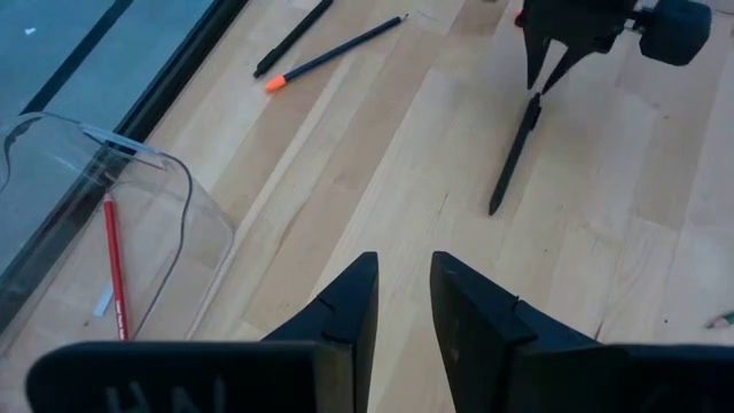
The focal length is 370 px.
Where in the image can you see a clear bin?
(137,218)

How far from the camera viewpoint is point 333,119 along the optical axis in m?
0.396

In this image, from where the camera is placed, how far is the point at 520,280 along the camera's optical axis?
0.333 m

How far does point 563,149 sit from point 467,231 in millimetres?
133

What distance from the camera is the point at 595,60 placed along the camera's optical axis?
1.328ft

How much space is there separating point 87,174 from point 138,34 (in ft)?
4.843

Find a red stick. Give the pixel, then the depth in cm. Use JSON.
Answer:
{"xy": [114, 264], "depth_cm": 34.8}

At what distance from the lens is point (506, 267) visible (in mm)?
338

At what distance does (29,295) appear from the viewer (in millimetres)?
349

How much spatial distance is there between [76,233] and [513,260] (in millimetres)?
426

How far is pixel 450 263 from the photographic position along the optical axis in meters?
0.098

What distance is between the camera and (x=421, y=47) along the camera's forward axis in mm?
421

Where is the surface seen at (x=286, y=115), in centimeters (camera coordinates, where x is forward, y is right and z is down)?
(40.0, -9.1, -10.2)

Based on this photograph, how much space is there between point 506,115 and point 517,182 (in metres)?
0.077

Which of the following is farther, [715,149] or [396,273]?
[715,149]

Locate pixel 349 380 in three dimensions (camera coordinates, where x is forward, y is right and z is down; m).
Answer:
(0.064, -0.004, 0.029)

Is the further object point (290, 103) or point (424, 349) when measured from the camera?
point (290, 103)

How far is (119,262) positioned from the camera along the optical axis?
35.5cm

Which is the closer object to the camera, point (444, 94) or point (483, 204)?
point (483, 204)
